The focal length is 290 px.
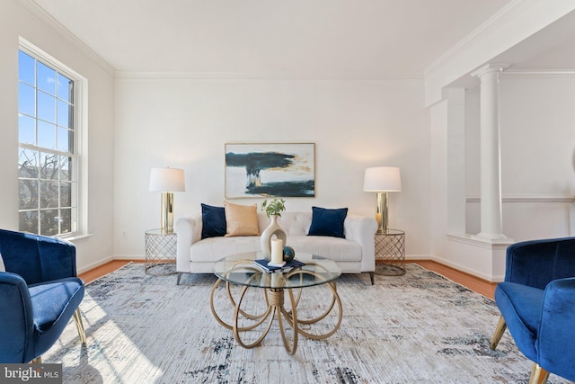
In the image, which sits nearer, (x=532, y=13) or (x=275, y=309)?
(x=275, y=309)

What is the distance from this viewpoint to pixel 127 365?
62.4 inches

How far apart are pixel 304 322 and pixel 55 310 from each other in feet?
4.69

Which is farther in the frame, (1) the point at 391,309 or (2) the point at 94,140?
(2) the point at 94,140

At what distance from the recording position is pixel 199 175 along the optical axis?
4117 millimetres

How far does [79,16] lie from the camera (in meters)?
2.83

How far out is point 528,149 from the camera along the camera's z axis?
408cm

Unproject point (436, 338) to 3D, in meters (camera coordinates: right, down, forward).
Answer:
(0.98, 0.97, 1.90)

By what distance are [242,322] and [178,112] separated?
314 cm

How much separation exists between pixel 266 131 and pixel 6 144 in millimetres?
2724

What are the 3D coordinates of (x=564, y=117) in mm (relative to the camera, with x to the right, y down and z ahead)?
(3950, -1063, 4105)

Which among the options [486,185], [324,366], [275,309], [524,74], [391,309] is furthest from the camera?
[524,74]

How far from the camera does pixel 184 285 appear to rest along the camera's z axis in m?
2.98

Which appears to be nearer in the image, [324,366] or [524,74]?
[324,366]

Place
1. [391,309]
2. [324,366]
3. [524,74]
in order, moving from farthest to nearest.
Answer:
[524,74] → [391,309] → [324,366]

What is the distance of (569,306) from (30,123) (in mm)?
4175

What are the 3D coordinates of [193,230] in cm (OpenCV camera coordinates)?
(-101, 41, 309)

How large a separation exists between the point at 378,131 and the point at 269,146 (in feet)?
5.24

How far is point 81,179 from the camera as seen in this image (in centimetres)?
355

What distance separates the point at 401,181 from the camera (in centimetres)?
416

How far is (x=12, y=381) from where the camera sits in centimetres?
119

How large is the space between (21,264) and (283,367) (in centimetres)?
168

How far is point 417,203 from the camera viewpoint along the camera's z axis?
4184mm
